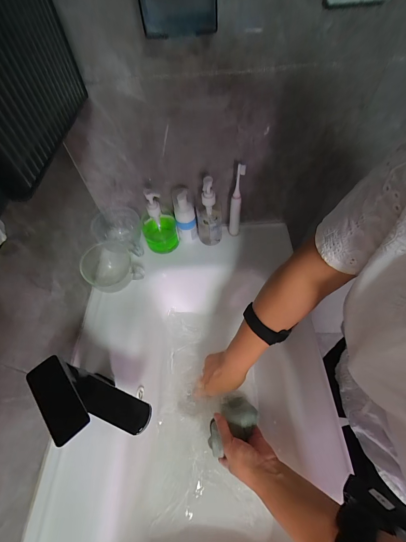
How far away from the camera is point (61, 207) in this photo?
0.494 metres

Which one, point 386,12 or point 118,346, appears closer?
point 386,12

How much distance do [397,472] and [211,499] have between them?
0.301 metres

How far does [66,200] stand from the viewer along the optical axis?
511mm

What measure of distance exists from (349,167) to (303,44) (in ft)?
0.844

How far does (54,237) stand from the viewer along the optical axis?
0.443 metres

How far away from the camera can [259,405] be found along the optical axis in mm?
508

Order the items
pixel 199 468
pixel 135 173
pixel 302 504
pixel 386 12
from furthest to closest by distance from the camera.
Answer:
pixel 135 173 → pixel 199 468 → pixel 386 12 → pixel 302 504

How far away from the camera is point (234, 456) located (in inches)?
14.45

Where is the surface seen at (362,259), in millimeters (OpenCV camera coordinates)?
(173, -12, 270)

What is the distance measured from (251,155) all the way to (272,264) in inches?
10.18

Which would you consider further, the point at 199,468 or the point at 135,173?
the point at 135,173

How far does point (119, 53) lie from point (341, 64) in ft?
1.122

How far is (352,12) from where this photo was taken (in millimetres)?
346

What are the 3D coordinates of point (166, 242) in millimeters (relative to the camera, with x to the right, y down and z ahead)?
(-91, -70, 613)

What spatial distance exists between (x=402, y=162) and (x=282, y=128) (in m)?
0.311

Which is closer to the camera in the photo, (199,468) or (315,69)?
(315,69)

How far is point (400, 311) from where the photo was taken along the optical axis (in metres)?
0.230

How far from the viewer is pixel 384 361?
248 mm

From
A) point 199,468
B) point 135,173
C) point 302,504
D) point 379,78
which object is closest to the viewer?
point 302,504

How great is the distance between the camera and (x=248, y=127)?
0.472m

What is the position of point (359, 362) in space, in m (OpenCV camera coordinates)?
(0.176, 0.103, 0.280)

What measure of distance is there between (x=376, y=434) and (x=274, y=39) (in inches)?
24.02
